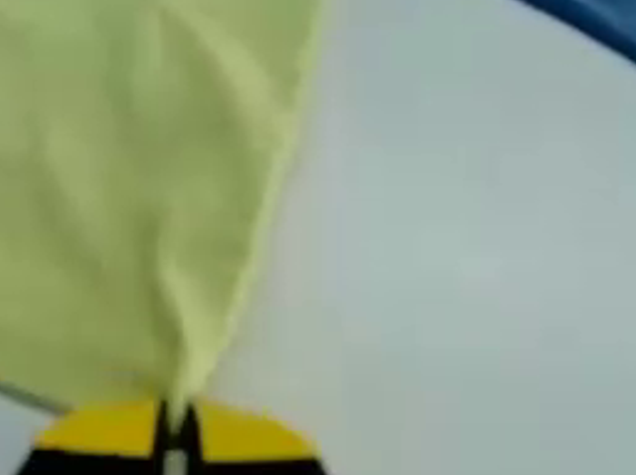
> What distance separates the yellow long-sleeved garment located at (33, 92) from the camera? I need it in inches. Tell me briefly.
Around 6.5 inches.
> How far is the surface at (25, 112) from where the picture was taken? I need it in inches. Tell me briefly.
6.4 inches or so.
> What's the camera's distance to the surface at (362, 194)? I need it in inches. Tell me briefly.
6.5 inches from the camera.
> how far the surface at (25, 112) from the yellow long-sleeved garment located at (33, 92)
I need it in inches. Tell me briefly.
approx 0.4 inches
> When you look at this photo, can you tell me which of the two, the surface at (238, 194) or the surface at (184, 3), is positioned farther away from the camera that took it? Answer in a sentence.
The more distant is the surface at (184, 3).
